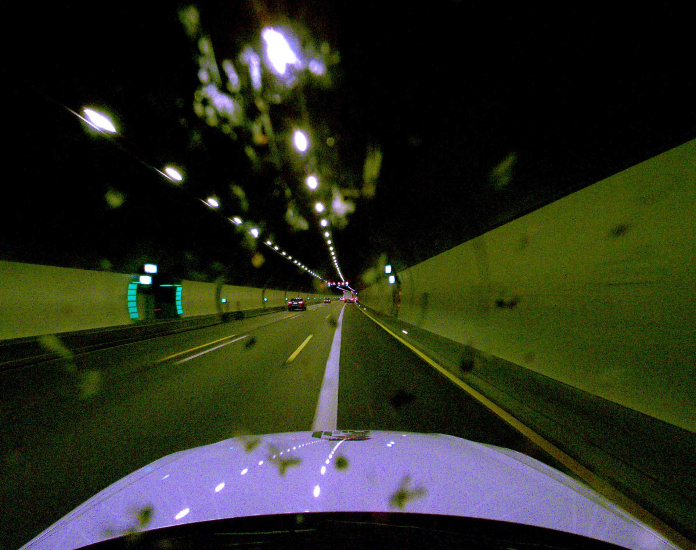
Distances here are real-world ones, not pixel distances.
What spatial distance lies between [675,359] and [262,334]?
483 inches

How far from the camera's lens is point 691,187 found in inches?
156

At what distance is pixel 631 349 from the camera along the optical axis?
4633 mm

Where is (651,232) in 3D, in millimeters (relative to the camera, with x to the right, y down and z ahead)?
(3689, -499, 4514)

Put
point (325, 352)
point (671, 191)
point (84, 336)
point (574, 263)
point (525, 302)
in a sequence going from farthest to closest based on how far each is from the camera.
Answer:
point (84, 336), point (325, 352), point (525, 302), point (574, 263), point (671, 191)

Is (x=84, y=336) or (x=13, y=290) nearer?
(x=84, y=336)

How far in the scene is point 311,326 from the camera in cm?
1849

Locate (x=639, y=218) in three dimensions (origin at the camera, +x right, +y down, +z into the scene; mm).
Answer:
(3662, -690, 4663)

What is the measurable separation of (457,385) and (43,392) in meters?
6.44

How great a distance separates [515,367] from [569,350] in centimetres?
151

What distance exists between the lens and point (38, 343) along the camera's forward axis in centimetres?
849

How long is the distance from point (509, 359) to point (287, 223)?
88.7 feet

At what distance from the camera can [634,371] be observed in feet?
14.7

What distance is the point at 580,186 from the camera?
18.2 ft

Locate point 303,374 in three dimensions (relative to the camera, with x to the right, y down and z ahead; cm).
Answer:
(-86, 190, 676)

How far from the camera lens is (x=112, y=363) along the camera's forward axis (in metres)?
7.29

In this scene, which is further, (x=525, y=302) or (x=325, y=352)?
(x=325, y=352)

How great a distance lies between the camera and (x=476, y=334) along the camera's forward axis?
9.70 m

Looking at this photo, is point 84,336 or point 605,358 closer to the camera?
point 605,358

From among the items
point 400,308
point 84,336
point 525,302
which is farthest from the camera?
point 400,308

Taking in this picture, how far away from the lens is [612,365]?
190 inches

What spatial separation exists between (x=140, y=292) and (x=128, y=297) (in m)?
3.47

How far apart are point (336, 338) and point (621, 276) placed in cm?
946
